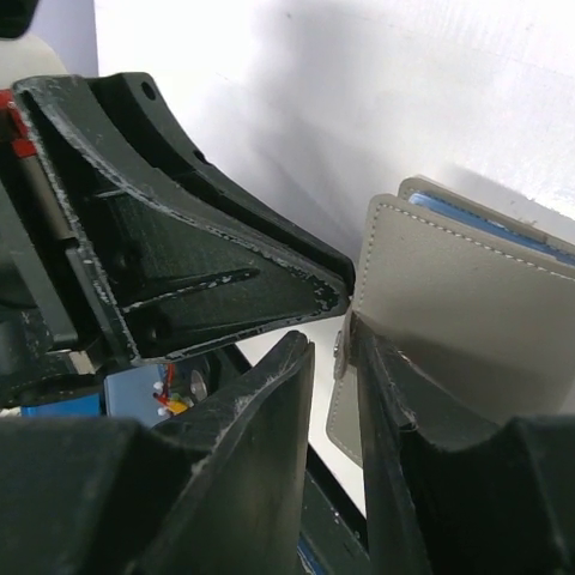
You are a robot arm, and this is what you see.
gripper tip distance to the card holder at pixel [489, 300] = 5.0 cm
